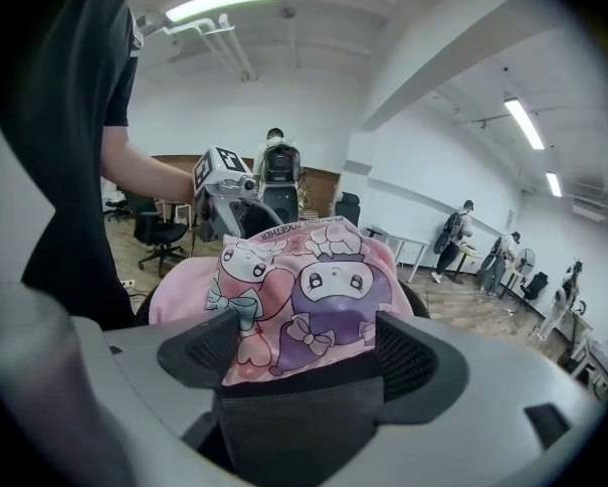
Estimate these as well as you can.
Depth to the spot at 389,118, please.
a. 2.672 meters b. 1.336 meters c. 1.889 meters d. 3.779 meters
b
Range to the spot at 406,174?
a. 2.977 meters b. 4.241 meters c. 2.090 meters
c
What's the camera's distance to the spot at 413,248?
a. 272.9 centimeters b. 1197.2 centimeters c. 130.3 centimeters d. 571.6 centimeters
a
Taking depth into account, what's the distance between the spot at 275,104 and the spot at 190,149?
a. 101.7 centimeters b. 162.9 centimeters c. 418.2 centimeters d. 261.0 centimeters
b
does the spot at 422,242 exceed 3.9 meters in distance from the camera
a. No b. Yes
a
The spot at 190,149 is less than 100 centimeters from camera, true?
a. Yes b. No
b
